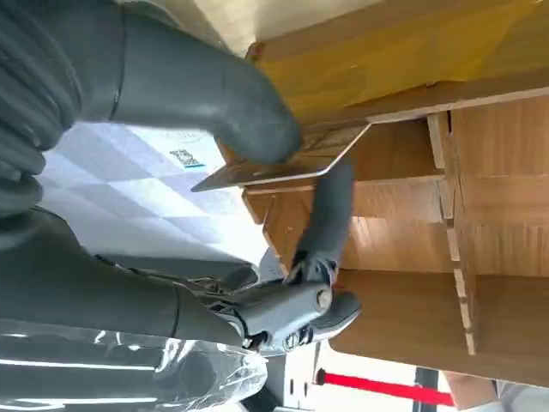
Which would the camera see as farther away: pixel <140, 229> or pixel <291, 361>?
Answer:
pixel <140, 229>
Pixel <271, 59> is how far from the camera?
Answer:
0.6 ft
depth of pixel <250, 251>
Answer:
11.1 ft
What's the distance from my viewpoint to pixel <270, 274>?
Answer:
4.9 ft
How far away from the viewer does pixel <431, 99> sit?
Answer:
0.4 ft
